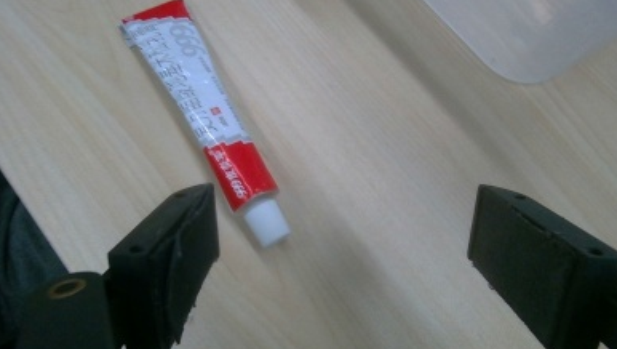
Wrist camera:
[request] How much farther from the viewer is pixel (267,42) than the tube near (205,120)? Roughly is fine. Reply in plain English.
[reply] Approximately 0.03 m.
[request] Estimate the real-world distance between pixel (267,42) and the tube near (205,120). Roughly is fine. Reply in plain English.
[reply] ~0.06 m
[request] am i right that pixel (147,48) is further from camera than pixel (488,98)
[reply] No.
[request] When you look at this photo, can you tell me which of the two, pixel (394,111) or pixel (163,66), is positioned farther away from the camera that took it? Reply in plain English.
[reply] The more distant is pixel (394,111).
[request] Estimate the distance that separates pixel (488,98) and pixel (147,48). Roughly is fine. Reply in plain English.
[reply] That's roughly 0.16 m.
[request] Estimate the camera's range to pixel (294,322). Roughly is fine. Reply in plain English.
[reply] Roughly 0.14 m from the viewpoint.
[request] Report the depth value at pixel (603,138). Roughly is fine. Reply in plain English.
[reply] Around 0.18 m.
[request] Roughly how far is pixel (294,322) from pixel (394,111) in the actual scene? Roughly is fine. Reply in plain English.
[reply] Approximately 0.11 m.
